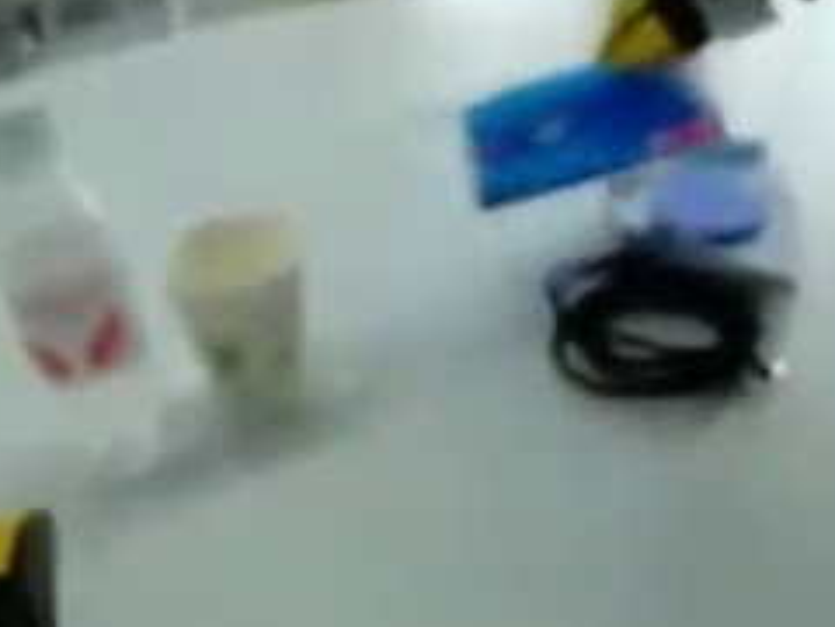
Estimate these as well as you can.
Input: How long is the paper cup, measured along its longest visible side?
Output: 9.0 centimeters
